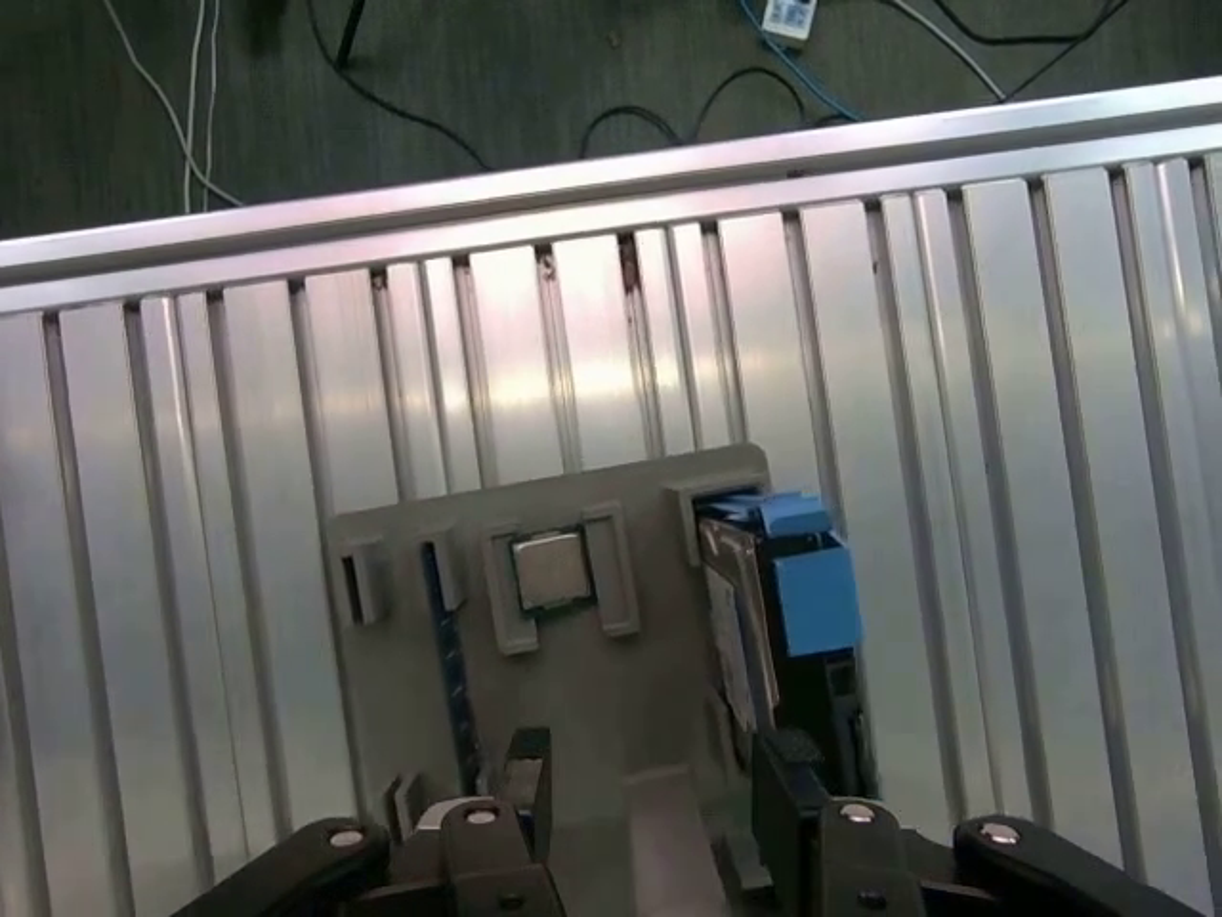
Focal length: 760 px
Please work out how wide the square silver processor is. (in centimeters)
3.1 cm
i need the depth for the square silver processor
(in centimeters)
34.2 cm
